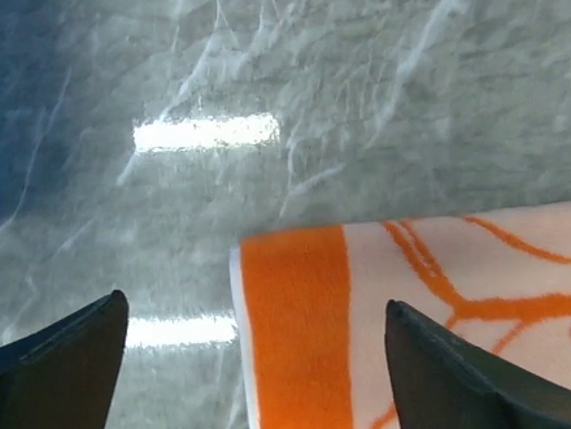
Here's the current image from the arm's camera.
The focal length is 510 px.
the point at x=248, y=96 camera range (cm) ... 24.1
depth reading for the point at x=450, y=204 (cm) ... 24.4
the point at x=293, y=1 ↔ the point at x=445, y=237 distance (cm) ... 12.9
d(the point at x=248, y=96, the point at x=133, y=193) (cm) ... 7.3
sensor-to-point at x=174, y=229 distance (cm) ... 24.9
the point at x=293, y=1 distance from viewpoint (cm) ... 23.6
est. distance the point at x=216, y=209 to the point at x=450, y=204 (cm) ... 11.3
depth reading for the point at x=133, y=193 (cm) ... 24.8
